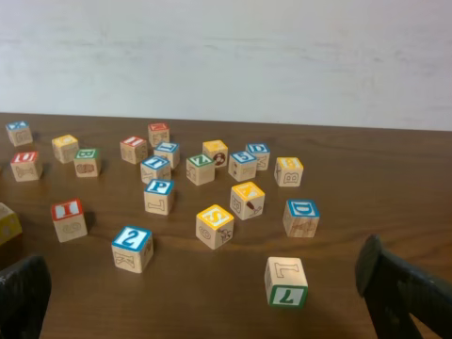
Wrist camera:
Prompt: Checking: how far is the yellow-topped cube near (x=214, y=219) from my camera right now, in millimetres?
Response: 312 millimetres

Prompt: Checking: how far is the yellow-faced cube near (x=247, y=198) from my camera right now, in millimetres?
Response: 345 millimetres

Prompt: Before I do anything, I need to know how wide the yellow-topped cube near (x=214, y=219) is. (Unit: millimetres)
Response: 42 millimetres

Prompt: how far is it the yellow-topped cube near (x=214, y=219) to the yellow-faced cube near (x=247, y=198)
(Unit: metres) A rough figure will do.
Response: 0.05 metres

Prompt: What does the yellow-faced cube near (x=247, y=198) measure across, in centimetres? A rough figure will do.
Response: 4 centimetres

